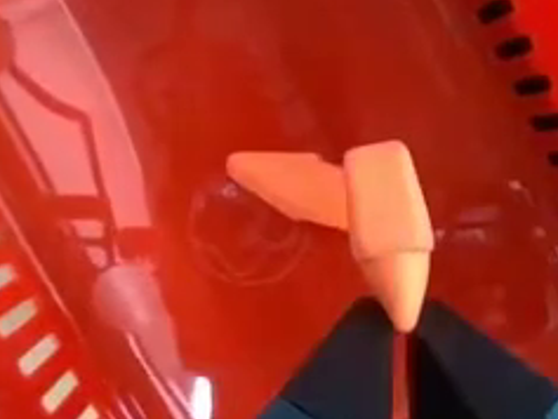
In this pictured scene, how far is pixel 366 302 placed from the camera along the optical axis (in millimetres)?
104

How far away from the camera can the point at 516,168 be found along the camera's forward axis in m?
0.144

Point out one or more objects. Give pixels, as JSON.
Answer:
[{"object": "orange-red eraser", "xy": [380, 217]}]

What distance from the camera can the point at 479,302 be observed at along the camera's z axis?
14.6cm

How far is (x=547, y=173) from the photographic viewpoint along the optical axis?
5.67 inches

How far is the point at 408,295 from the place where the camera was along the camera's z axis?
94 mm
